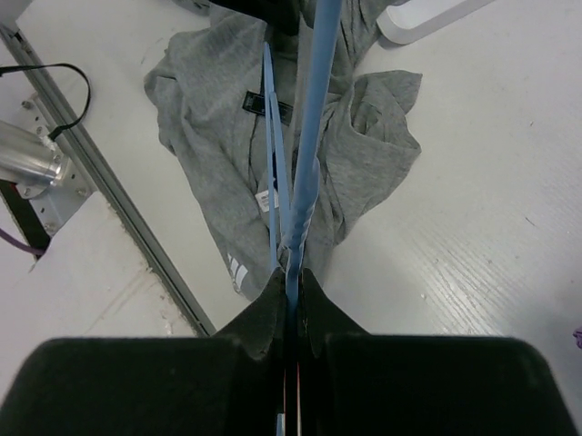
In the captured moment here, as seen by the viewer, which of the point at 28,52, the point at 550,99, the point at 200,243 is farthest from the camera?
the point at 28,52

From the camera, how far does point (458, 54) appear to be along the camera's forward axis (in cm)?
32.0

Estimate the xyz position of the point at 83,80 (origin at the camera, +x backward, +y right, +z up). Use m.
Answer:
(-0.473, -0.284, 0.188)

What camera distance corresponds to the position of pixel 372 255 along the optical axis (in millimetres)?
313

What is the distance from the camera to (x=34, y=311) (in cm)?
42.4

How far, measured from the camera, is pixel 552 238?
10.70 inches

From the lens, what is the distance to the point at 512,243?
280 millimetres

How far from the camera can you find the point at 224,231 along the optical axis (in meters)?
0.330

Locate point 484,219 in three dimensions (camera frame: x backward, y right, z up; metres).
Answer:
(-0.290, 0.154, 0.001)

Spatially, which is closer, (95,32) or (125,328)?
(125,328)

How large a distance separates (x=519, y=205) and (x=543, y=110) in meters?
0.082

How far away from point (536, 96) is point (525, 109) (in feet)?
0.045

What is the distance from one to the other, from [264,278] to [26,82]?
1.537 ft

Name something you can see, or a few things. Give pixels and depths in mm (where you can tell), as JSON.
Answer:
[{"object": "t-shirt", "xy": [209, 118], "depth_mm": 314}, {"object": "hanger", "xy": [309, 136]}]

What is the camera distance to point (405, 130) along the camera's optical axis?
0.316 m

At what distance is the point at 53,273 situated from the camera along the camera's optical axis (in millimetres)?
424

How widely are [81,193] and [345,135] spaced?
0.329 m

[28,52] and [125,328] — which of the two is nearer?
[125,328]
